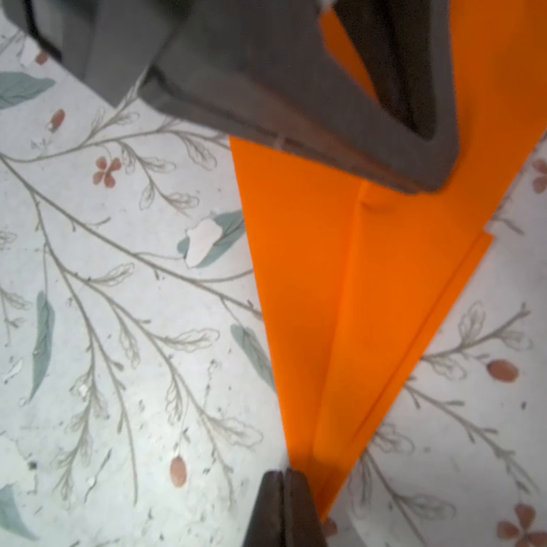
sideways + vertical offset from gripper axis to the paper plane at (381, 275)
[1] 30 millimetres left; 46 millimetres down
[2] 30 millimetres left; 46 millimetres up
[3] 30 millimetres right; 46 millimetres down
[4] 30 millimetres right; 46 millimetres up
[4]
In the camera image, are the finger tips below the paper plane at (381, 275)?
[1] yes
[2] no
[1]
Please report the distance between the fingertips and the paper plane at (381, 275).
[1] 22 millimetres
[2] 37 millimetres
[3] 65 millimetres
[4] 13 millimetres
[3]
